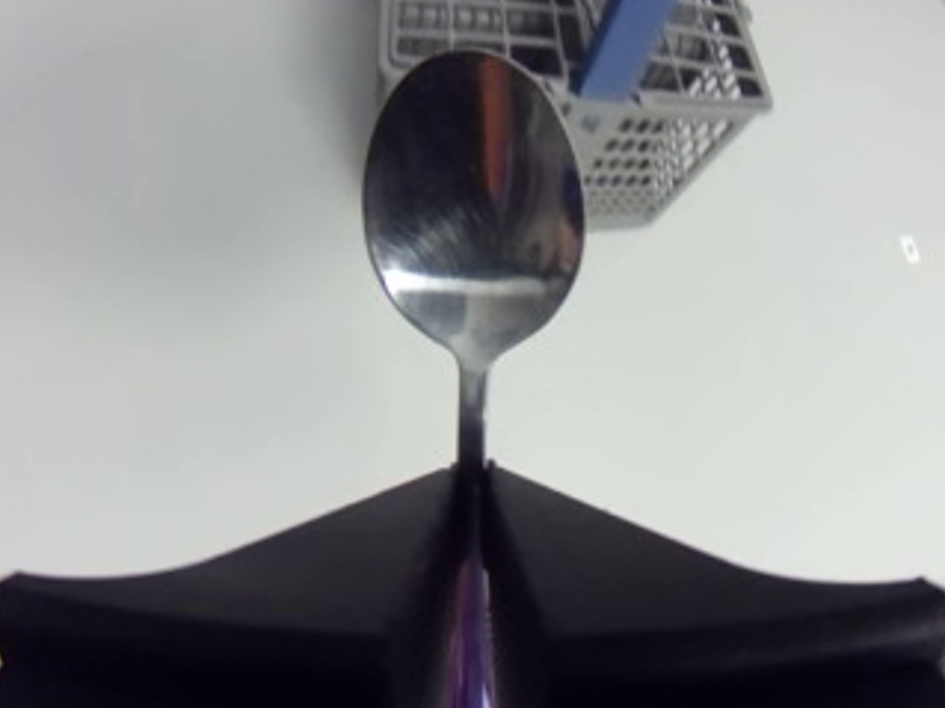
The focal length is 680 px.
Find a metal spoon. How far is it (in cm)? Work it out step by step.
Pixel: (469, 182)
Endpoints: (389, 293), (583, 213)
Span in pixels = √((583 − 389)² + (293 − 213)²) = 210 px
Physical span ≈ 3.2 cm
Depth = focal length × physical span / span in pixels = 680 × 3.2 / 210 = 10.4 cm
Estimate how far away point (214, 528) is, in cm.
26.2
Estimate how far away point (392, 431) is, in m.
0.290
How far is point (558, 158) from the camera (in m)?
0.102
